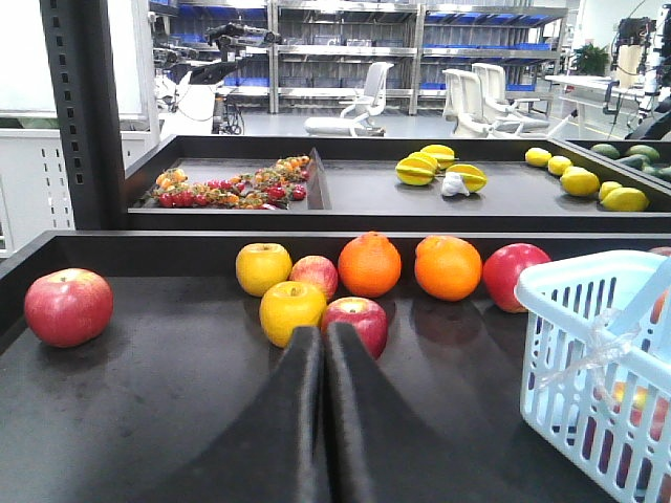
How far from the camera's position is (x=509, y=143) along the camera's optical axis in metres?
1.602

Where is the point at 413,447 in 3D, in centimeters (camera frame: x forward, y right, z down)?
(7.0, 1.2, 3.0)

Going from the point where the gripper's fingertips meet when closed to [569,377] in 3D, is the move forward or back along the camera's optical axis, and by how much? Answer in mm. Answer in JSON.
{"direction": "forward", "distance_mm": 320}

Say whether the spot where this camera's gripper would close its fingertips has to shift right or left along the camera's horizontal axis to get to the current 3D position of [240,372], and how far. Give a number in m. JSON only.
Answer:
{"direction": "left", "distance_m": 0.095}

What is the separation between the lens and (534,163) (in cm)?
155.3

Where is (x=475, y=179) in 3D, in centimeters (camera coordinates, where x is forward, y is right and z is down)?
(126.3, 37.2, -11.8)

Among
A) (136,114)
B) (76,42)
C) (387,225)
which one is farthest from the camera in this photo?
(136,114)

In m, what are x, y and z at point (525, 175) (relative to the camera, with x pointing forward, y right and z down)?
(1.469, 0.574, -0.149)

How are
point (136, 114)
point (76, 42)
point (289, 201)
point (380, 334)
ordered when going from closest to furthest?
point (380, 334) → point (76, 42) → point (289, 201) → point (136, 114)

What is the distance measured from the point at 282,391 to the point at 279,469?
0.022 meters

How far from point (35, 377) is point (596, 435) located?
1.825ft

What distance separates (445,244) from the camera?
0.747 metres

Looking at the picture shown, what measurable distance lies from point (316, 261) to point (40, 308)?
13.62 inches

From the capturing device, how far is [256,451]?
0.224 ft

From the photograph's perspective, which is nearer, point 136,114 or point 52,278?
point 52,278

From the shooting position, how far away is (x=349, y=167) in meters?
1.528

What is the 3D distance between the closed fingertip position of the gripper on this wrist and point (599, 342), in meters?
0.343

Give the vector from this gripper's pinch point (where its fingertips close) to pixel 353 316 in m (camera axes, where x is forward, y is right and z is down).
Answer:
(0.466, 0.035, 0.071)

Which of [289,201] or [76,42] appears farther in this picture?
[289,201]

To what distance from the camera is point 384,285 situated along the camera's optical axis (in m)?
0.745

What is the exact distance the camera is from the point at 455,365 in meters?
0.618

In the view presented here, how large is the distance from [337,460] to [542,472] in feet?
1.509

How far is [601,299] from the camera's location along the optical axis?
0.562m

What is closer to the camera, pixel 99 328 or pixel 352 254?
pixel 99 328

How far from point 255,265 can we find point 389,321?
204 mm

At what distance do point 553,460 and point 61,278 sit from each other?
561 mm

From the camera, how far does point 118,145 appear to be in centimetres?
83.8
